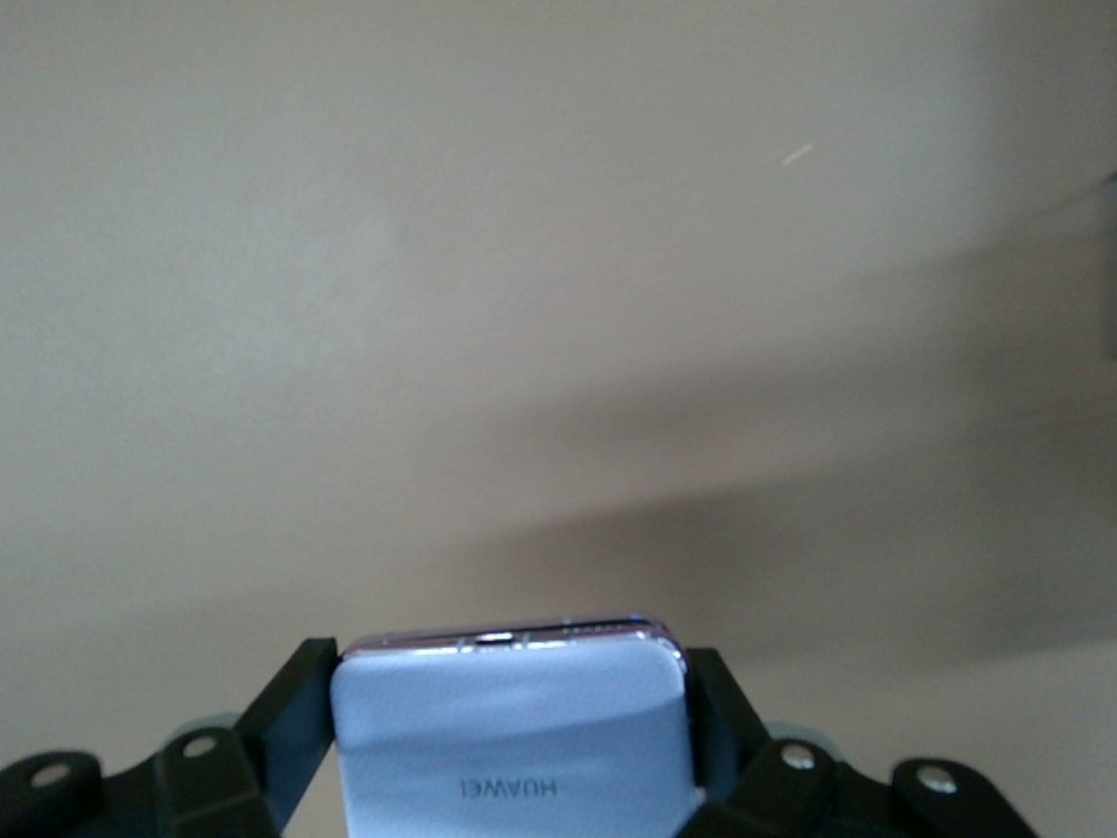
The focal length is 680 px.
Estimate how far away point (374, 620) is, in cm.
33.3
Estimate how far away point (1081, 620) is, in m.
0.350
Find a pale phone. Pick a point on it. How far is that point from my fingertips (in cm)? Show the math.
Where the fingertips would meet: pixel (518, 667), depth ≈ 16.4 cm
Pale phone: pixel (545, 728), depth ≈ 14.0 cm
Forward = object depth - fingertip depth = 14.0 - 16.4 = -2.4 cm
Right of the fingertips ≈ 0.7 cm
Down from the fingertips ≈ 0.4 cm
Distance = √(forward² + right² + down²) = √((-2.4)² + 0.7² + 0.4²) = 2.5 cm
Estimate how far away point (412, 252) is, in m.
0.310
